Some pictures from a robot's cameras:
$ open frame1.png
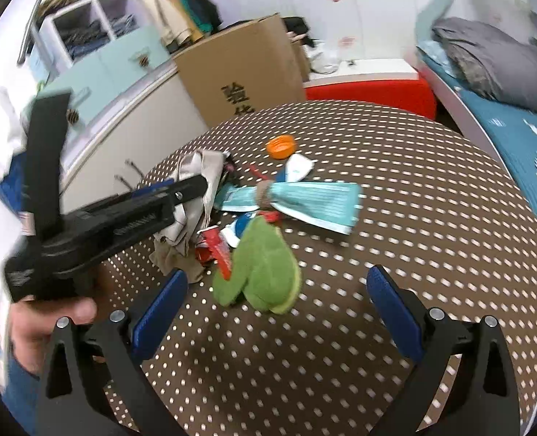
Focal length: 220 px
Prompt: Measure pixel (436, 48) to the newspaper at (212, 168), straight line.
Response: 148.3 centimeters

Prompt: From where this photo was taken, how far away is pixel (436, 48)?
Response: 72.8 centimeters

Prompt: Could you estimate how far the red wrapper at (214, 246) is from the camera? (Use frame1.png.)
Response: 15.9 centimeters

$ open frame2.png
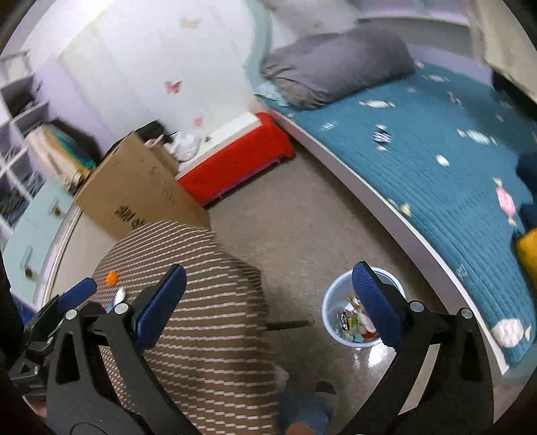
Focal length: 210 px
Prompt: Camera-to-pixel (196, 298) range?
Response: 21.5 centimeters

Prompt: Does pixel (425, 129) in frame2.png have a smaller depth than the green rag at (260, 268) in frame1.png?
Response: No

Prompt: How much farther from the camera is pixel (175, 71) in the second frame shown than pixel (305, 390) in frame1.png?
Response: 102.4 centimeters

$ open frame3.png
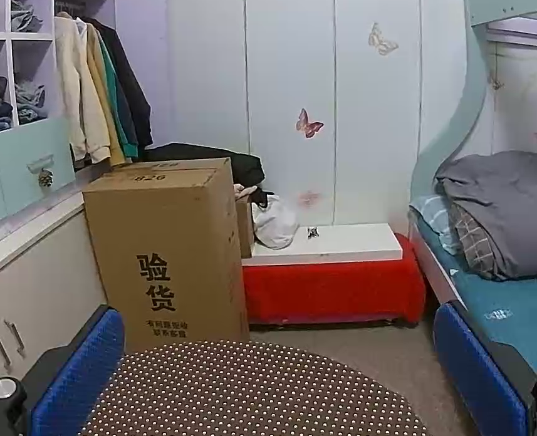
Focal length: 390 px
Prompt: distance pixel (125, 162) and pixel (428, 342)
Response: 146.7 centimeters

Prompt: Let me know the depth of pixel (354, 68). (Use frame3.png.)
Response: 161.2 centimeters

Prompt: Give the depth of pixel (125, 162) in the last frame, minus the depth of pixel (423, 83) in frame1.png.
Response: 53.1 centimeters

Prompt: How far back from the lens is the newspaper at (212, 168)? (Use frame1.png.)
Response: 19.3 centimeters

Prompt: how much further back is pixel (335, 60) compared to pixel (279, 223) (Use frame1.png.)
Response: 85.3 centimeters

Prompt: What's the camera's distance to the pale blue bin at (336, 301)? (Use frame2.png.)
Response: 63.1 centimeters

